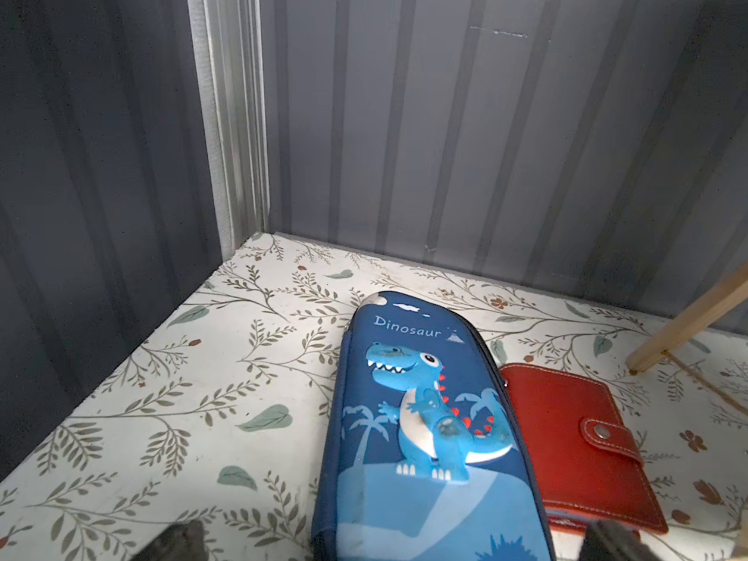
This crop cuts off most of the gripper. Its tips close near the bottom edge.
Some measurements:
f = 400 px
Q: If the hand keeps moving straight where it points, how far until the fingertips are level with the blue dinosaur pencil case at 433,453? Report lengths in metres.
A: 0.089
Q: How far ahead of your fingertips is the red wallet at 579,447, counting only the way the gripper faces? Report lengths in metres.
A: 0.118
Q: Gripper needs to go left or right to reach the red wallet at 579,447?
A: right
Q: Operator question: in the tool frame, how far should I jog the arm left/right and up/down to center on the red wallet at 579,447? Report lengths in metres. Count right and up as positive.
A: 0.115, -0.087
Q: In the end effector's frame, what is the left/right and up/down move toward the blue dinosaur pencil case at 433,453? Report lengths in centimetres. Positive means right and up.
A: 2.4, -6.2
